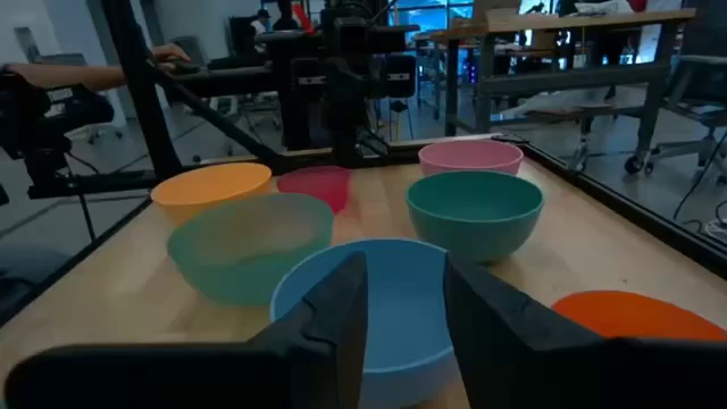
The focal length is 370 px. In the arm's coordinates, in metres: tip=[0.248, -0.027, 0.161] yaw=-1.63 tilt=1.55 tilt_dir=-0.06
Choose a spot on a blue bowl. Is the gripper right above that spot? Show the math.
Blue bowl: pixel (375, 297)
Where the gripper would land: below the image
Error right in the image ≈ -0.012 m
Error up in the image ≈ 0.178 m
Image right, in the arm's axes = (cos(yaw), sin(yaw)) = (cos(-1.63), sin(-1.63)) = (-0.059, -0.998)
Image up, in the arm's axes = (-sin(yaw), cos(yaw)) = (0.998, -0.059)
Move = error right * image right + error up * image up = -0.012 * (-0.059, -0.998) + 0.178 * (0.998, -0.059) = (0.178, 0.001) m
Target = tip + move = (0.248, -0.027) + (0.178, 0.001) = (0.426, -0.026) m
Distance to move = sqrt(0.178^2 + 0.001^2) = 0.178 m
Lined up (within 0.02 m)? 0.178 >= 0.02, so no
